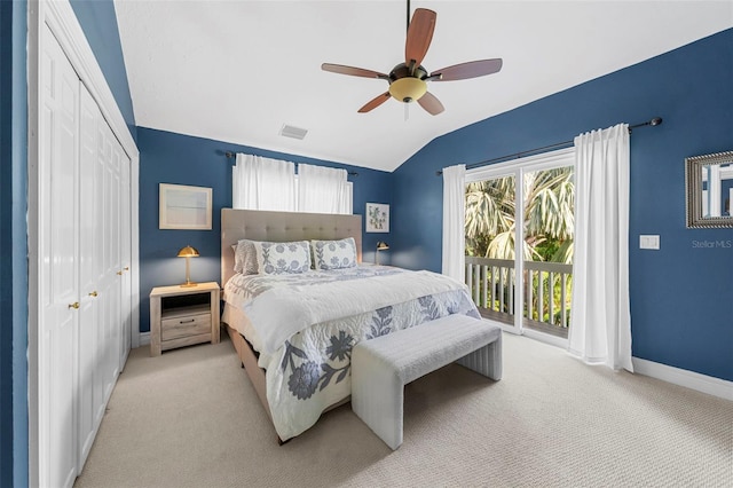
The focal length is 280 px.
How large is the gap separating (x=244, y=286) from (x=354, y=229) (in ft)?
6.97

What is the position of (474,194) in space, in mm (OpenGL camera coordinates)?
(1560, 718, -4004)

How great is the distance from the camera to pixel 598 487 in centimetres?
134

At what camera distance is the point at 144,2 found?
1.89 metres

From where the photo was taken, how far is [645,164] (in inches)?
94.7

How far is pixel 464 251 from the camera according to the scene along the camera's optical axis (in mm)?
3914

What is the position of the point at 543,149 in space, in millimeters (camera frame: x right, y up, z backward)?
(1946, 1039, -3055)

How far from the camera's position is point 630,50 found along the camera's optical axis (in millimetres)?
2350

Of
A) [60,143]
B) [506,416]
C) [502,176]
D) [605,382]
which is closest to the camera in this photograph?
[60,143]

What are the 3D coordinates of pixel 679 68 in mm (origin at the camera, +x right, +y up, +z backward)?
(2520, 1414, -2234)

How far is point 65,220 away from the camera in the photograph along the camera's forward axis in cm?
119

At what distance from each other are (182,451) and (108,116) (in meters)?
2.09

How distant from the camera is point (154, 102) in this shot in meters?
2.73

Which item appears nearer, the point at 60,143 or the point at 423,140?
the point at 60,143

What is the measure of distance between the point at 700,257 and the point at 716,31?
169 cm

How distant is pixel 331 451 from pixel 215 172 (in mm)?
3254

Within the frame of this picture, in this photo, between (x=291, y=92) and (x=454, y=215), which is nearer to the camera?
(x=291, y=92)

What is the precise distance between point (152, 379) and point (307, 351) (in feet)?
5.29

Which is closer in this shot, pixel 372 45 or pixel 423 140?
pixel 372 45

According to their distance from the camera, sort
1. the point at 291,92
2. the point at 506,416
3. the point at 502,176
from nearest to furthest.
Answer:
the point at 506,416 < the point at 291,92 < the point at 502,176

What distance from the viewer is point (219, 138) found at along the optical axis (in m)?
3.42

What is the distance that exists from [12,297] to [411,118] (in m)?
3.71

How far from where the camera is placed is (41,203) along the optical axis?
905 millimetres
